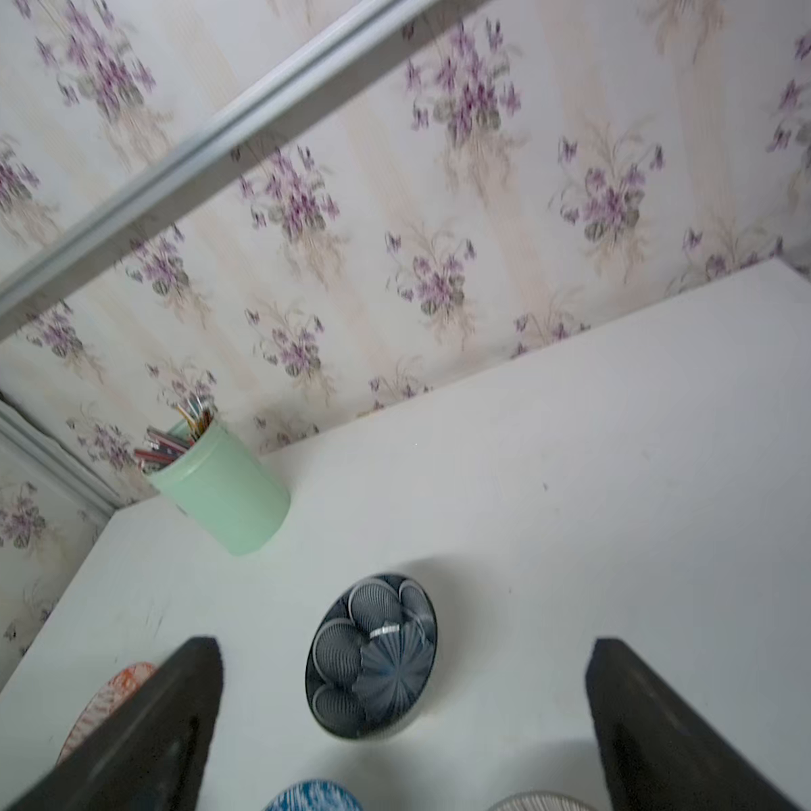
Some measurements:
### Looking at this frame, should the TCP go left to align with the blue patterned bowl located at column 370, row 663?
yes

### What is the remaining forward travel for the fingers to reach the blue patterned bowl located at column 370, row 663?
Close to 7.5 inches.

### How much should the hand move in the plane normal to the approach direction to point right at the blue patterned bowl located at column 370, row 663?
Move 0.8 inches left and 10.5 inches down.

